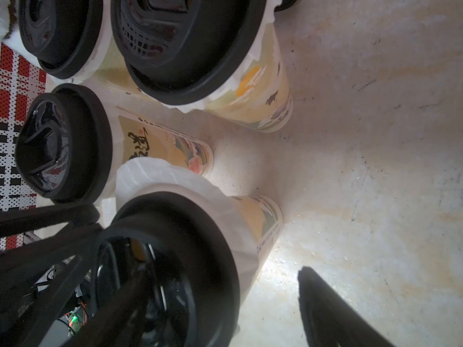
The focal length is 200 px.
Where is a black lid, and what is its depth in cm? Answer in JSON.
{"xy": [59, 25], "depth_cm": 14.0}
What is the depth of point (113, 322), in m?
0.067
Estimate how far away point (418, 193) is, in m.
0.188
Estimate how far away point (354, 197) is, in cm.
21.2
